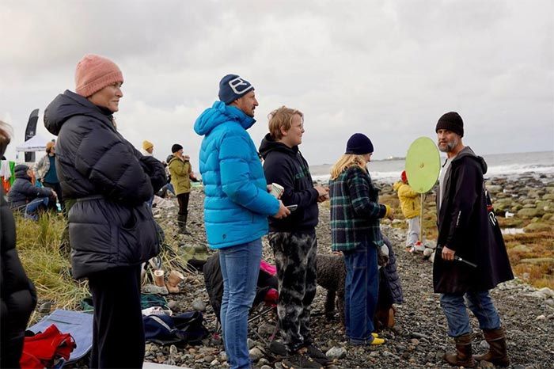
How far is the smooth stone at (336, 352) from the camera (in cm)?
464.8
